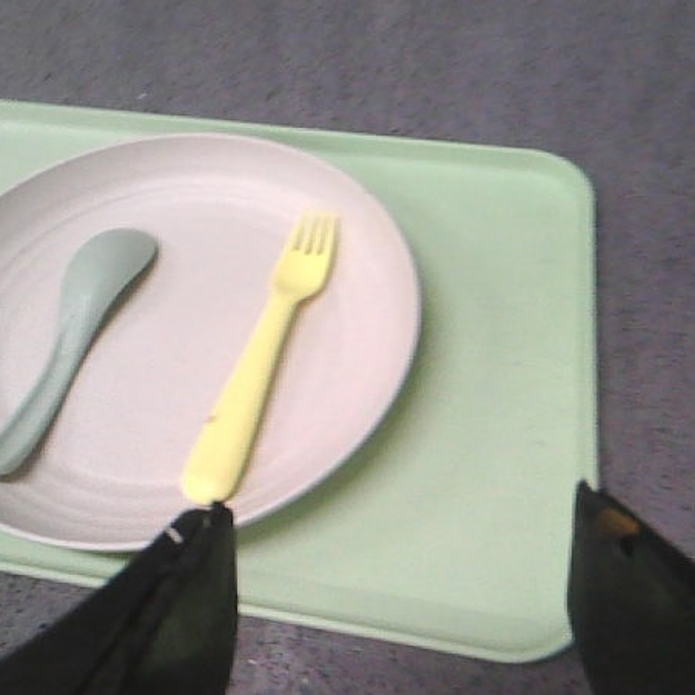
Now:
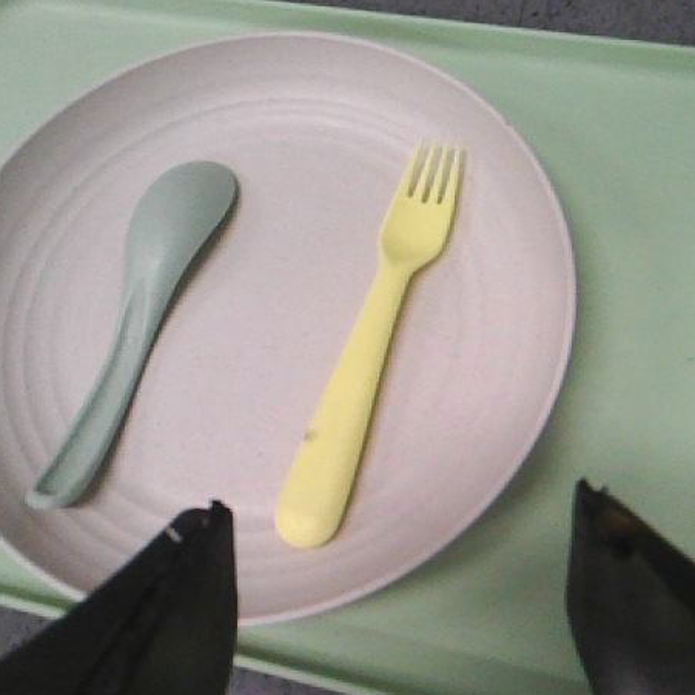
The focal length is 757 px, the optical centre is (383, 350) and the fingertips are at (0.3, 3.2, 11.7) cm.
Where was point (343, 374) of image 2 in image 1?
[240, 373]
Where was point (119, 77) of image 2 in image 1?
[62, 164]
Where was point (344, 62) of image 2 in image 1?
[244, 156]
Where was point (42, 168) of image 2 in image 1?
out of view
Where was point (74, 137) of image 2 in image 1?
[22, 211]
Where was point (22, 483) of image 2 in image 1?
out of view
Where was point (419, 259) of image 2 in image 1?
[303, 293]
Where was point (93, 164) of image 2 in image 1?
[36, 231]
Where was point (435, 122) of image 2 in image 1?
[316, 199]
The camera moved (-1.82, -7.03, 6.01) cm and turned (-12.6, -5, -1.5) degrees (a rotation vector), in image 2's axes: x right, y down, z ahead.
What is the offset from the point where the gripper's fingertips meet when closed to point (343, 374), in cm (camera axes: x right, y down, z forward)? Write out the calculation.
Match in image 1: (240, 373)
Lens distortion: small
With the camera's turn undone = (240, 373) rotated by (12.6, 5, 1.5) degrees = (307, 203)
Parallax in y = 203 - 374 = -171 px
Pixels from centre = 203 - 350 = -147 px
Depth = (focal length × move down - pixels from centre × move ahead) / parallax = (757 × (-7.03) - (-147) × 6.01) / (-171) = (-5321.71 - (-883.47)) / (-171) = -4438.24 / (-171) = 26.0 cm
Right of the camera = (x - centre x) × depth / focal length = (343 - 383) × 26.0 / 757 = -1.4 cm
Down from the camera = (y - centre y) × depth / focal length = (374 - 350) × 26.0 / 757 = 0.8 cm
Offset = (right, down, depth) - fingertips = (-1.4, 0.8, 26.0) - (0.3, 3.2, 11.7) = (-1.7, -2.4, 14.3) cm
Between the fingers? no
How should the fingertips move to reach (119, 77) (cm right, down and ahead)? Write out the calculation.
Match in image 1: (62, 164)
Lens distortion: small
With the camera's turn undone = (62, 164) rotated by (12.6, 5, 1.5) degrees = (122, -24)
Parallax in y = -24 - 77 = -101 px
Pixels from centre = -24 - 350 = -374 px
Depth = (focal length × move down - pixels from centre × move ahead) / parallax = (757 × (-7.03) - (-374) × 6.01) / (-101) = (-5321.71 - (-2247.74)) / (-101) = -3073.97 / (-101) = 30.4 cm
Right of the camera ≈ -10.5 cm
Down from the camera ≈ -10.8 cm
Offset = (right, down, depth) - fingertips = (-10.5, -10.8, 30.4) - (0.3, 3.2, 11.7) = (-10.8, -14.0, 18.7) cm
Between the fingers? no
